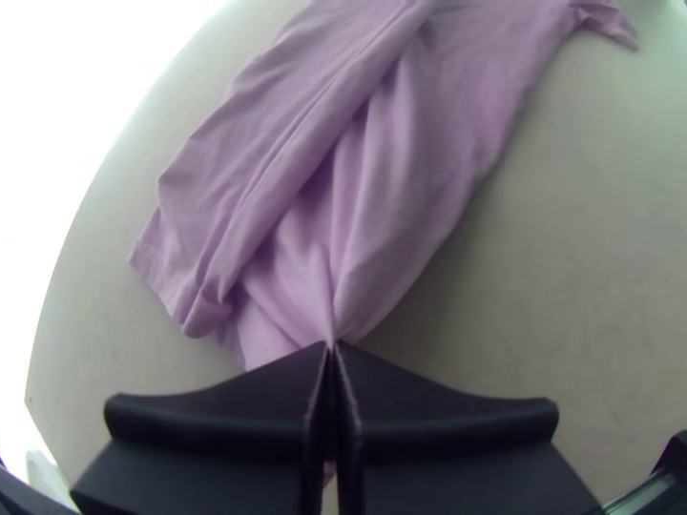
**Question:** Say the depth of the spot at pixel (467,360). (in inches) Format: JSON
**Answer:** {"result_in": 5.8}

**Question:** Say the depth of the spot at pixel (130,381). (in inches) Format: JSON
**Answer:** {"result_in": 7.9}

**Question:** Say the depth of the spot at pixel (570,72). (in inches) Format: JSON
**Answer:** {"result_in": 7.1}

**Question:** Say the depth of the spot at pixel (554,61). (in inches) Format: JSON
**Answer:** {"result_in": 7.3}

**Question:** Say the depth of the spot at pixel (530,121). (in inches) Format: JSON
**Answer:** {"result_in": 6.9}

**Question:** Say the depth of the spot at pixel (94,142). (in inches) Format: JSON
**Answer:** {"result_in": 15.4}

